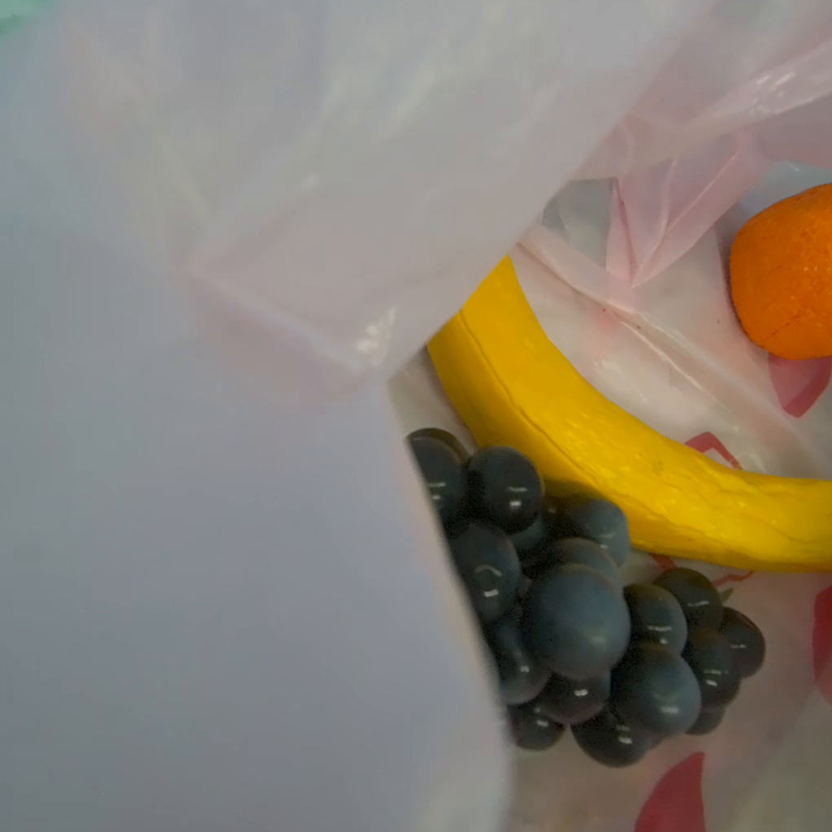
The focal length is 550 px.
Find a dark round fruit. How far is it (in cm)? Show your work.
Position in the image: (576, 612)
Edges: (522, 621), (628, 621)
Size in pixels = 628 - 522 = 106 px
Actual size ≈ 2.2 cm
Depth = focal length · actual size / size in pixels = 550 · 2.2 / 106 = 11.4 cm
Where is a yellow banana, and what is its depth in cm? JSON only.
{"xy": [717, 513], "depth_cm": 14.9}
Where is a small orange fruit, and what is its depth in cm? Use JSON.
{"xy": [820, 253], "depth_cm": 17.9}
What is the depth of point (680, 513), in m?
0.147
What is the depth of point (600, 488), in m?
0.144
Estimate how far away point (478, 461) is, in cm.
12.9
